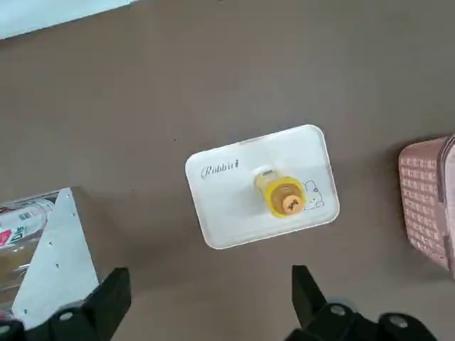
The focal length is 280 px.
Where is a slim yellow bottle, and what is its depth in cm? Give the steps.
Pixel: (283, 193)
Edge pixels: (266, 201), (298, 181)
Apparent size = √((298 - 266)² + (201 - 181)²) = 38 px
Physical size ≈ 6.1 cm
Distance from the camera = focal length × physical size / apparent size = 280 × 6.1 / 38 = 44.9 cm
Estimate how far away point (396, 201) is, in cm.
60.2
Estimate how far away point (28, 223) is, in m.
0.529
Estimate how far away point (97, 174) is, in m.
0.616
